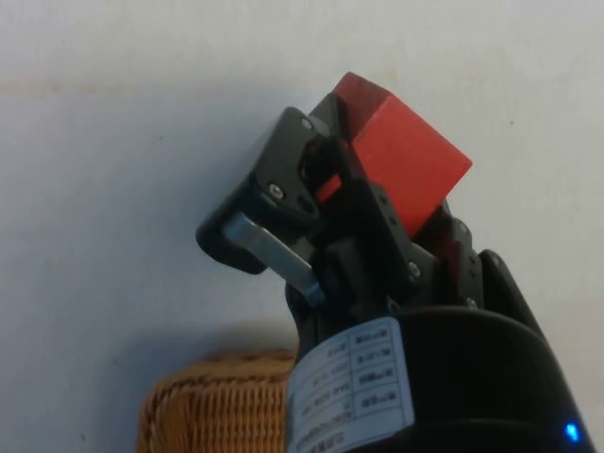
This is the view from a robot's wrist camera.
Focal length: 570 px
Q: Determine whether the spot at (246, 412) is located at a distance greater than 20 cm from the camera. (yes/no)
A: yes
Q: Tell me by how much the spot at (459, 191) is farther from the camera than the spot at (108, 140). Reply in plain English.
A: The gap is 7.0 cm.
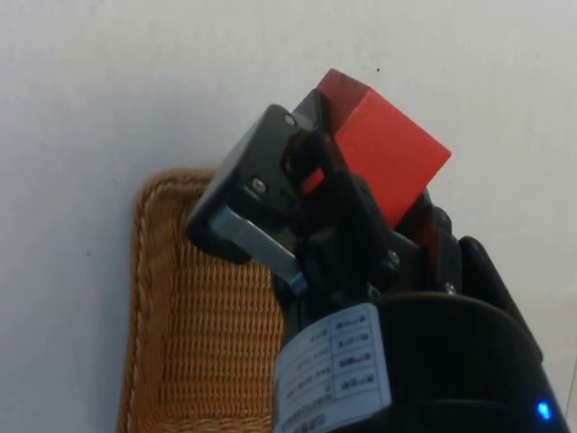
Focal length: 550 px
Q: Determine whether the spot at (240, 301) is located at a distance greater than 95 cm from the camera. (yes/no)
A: no
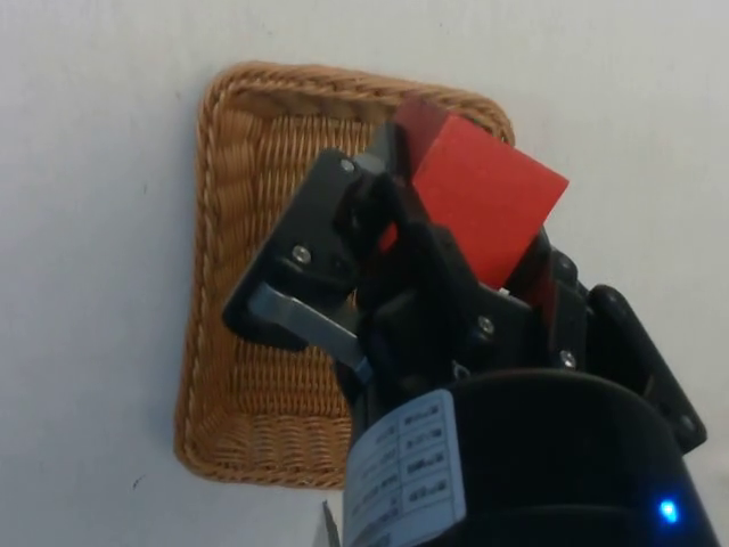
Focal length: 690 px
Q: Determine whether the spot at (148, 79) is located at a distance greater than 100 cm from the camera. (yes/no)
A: no
